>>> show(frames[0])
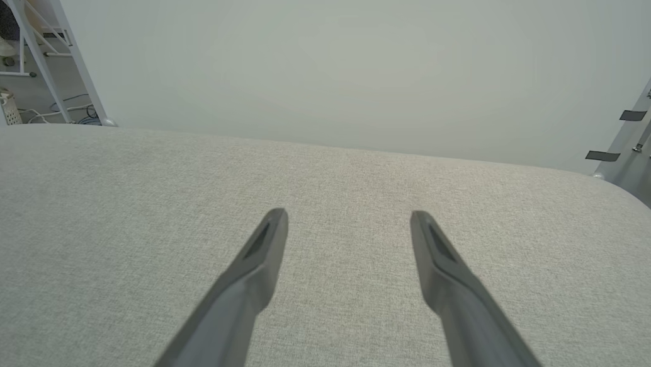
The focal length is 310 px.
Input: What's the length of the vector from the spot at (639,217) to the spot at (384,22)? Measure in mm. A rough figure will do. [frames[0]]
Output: 475mm
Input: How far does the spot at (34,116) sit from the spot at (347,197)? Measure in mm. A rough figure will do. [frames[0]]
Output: 1756mm
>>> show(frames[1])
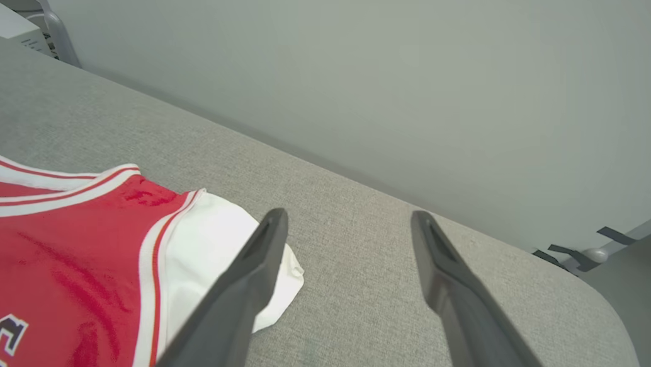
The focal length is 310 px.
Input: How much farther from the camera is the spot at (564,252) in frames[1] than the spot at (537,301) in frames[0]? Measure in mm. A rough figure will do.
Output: 316mm
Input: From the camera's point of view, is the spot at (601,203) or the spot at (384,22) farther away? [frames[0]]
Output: The spot at (384,22)
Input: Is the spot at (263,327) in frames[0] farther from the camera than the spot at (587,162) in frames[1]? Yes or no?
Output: No
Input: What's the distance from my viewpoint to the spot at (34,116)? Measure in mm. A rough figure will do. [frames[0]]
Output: 1417mm
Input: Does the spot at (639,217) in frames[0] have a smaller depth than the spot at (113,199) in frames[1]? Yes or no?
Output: No
